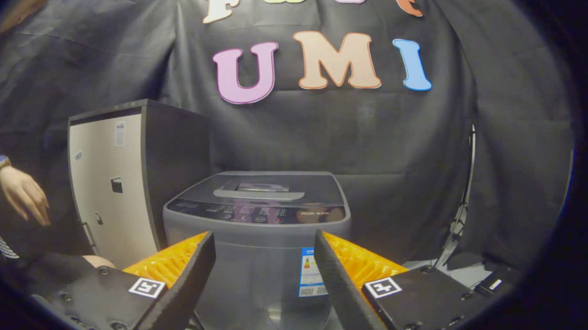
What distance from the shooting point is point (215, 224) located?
0.316m

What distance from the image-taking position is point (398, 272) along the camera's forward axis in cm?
8.9

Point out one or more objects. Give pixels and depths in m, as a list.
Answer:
- grey top-loading washing machine (257, 246): 0.310 m
- tall cabinet (113, 183): 0.333 m

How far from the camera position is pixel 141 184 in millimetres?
331

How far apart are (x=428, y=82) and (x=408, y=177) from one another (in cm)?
48.0

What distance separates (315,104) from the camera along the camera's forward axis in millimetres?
744

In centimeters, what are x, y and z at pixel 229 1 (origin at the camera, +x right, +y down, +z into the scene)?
(-29.2, -93.9, 69.8)

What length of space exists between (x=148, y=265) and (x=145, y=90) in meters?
0.880

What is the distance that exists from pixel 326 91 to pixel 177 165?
1.939 ft

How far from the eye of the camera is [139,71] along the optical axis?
1.984ft

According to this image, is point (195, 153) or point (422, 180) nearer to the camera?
point (195, 153)

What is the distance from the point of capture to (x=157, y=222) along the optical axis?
1.150ft

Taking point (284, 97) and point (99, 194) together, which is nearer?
point (99, 194)

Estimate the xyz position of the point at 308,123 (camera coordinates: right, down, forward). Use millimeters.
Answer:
(55, -172, 754)

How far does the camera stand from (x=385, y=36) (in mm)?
694

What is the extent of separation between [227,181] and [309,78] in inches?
20.48

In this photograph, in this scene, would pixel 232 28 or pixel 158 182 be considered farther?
pixel 232 28

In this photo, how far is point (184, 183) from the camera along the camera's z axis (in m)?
0.465
